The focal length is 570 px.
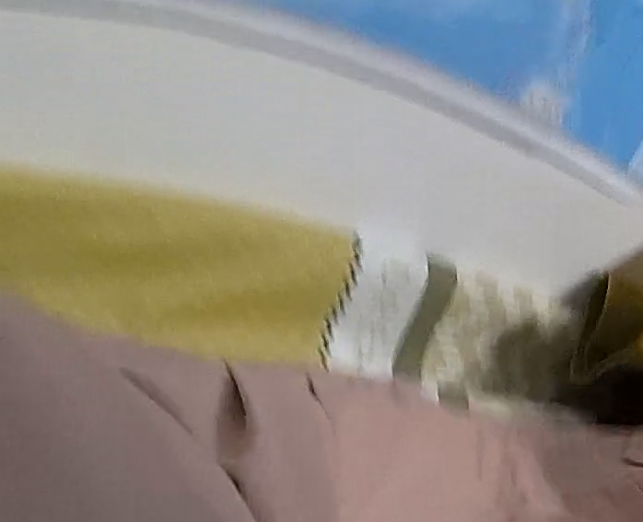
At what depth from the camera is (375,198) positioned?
34.2 centimetres

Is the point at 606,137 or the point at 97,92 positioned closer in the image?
the point at 97,92

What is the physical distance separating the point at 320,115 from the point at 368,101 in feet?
0.09

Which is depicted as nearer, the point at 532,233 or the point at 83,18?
the point at 83,18

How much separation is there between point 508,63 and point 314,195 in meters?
0.15

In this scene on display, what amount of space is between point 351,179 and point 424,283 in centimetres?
7.9

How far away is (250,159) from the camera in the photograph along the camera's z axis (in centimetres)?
31.2

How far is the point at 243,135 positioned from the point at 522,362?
233 millimetres

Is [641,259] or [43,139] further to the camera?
[641,259]

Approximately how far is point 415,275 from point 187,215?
0.475 ft

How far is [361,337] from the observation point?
0.33 m

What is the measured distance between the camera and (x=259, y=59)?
29.1 cm

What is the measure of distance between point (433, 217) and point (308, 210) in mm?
80

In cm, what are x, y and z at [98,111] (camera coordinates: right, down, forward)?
(-11.2, -8.4, 27.8)

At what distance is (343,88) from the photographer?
1.013 ft

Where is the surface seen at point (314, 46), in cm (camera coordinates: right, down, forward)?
(0.0, -11.9, 29.7)

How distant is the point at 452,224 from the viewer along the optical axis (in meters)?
0.36

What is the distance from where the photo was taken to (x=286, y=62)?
295mm

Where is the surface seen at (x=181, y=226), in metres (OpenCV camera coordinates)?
(-0.071, -0.020, 0.289)

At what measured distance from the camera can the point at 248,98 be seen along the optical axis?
0.977 ft

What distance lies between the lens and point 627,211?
1.238 ft
